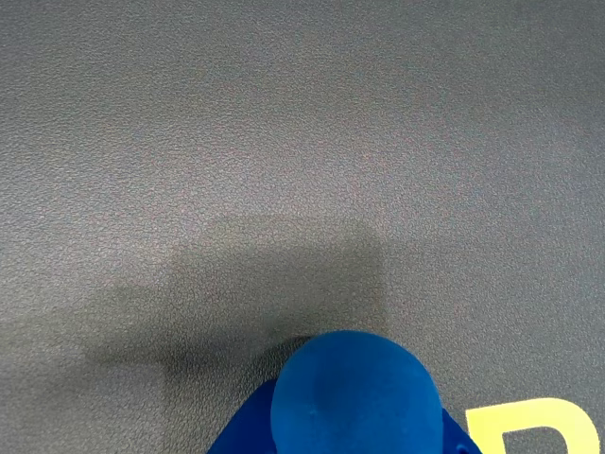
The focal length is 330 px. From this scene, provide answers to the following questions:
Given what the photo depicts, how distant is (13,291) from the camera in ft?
0.271

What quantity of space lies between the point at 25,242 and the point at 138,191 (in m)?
0.031

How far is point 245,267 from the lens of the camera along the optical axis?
91mm

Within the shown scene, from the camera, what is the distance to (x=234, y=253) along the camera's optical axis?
0.091m

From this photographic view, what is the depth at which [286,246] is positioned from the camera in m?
0.093

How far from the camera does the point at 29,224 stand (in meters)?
0.088

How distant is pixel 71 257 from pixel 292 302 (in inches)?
2.34

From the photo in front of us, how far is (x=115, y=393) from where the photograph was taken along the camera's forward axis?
7.9 cm

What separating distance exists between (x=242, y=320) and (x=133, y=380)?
0.029m

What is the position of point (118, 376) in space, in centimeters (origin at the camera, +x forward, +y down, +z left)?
(8.0, 3.5, 4.4)

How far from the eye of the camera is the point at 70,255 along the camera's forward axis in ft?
0.284

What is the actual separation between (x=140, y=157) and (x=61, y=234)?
0.029 meters

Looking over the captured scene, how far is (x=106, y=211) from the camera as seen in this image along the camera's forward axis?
0.091 m

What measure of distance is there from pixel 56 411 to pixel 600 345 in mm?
147

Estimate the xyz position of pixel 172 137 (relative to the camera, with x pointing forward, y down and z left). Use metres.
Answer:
(0.099, -0.028, 0.039)

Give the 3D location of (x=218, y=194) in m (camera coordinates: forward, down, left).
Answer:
(0.096, -0.011, 0.024)

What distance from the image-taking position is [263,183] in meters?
0.098

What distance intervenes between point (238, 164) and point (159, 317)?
4.8cm
